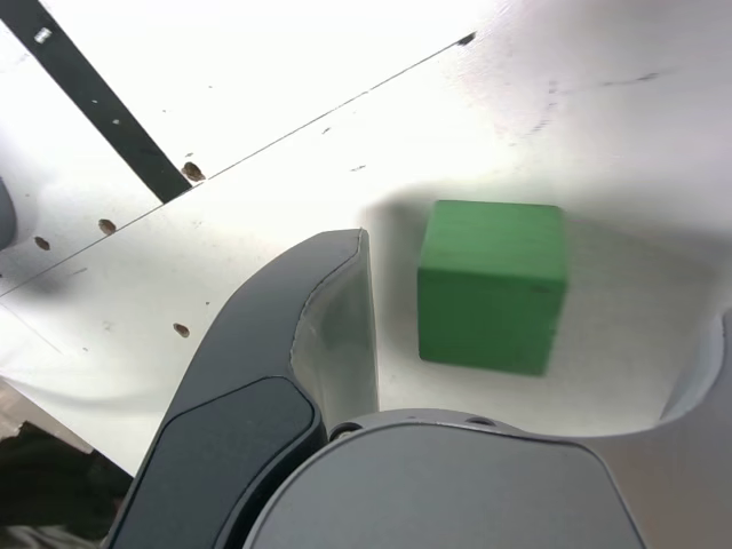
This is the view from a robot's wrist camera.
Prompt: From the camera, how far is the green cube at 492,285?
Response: 122 mm

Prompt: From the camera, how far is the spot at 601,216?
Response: 143 mm

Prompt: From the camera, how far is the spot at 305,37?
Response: 132 mm

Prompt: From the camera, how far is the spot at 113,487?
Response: 1176 mm

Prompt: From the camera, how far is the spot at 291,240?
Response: 184 mm

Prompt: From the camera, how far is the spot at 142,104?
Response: 161 mm

